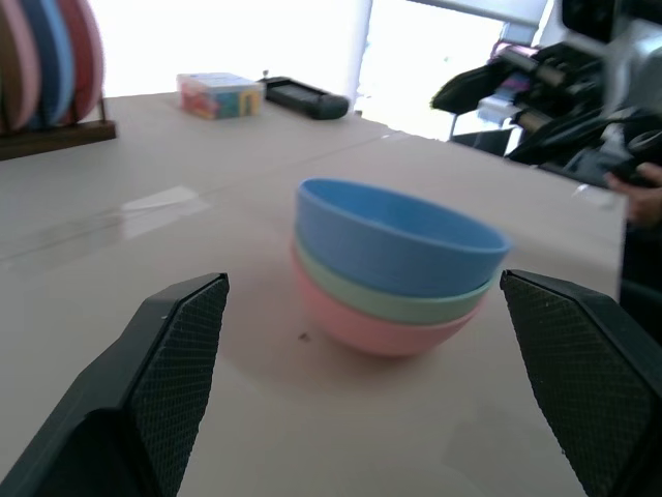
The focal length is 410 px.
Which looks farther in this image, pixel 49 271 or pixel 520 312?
pixel 49 271

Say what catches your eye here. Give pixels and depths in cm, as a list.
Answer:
- pink bowl (377,331): 22.6 cm
- green bowl (393,301): 21.3 cm

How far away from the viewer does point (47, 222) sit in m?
0.349

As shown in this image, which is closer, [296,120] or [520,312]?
[520,312]

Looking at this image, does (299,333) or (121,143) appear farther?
(121,143)

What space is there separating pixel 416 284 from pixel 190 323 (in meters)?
0.149

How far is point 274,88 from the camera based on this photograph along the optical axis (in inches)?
31.66

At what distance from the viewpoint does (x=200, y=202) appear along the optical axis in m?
0.416

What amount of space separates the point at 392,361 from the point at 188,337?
0.206 meters

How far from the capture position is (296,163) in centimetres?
55.3

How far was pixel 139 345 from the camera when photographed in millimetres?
65

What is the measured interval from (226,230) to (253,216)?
3.7 centimetres

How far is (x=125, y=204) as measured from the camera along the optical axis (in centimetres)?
39.3

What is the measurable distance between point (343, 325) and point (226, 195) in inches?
10.14

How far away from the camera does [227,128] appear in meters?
0.639

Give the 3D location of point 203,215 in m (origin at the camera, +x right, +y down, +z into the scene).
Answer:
(-0.121, -0.035, 0.393)

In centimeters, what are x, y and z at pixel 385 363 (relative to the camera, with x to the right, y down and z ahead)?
(3.5, 7.1, 26.0)

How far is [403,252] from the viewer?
201 mm
